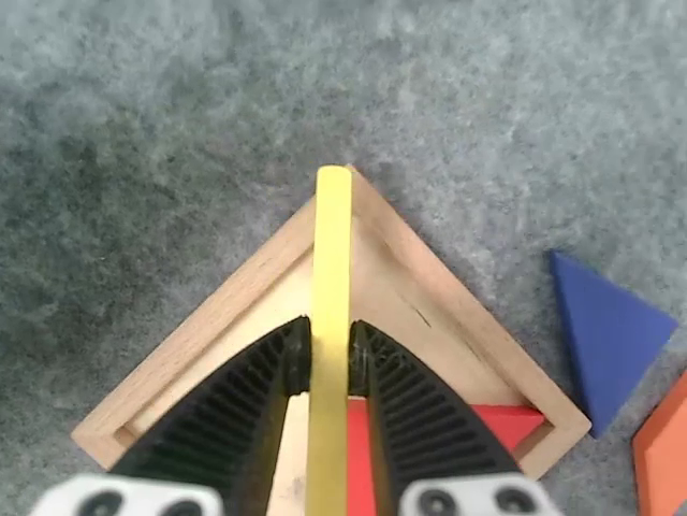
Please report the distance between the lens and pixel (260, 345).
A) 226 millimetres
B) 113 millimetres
B
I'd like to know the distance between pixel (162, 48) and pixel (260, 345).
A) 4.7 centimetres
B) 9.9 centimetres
B
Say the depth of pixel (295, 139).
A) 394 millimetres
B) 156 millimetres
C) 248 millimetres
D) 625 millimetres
B
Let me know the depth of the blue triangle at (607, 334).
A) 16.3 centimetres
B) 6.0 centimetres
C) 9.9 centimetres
A
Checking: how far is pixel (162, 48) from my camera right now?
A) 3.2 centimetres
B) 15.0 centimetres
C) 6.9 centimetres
B
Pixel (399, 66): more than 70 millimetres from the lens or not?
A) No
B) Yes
B
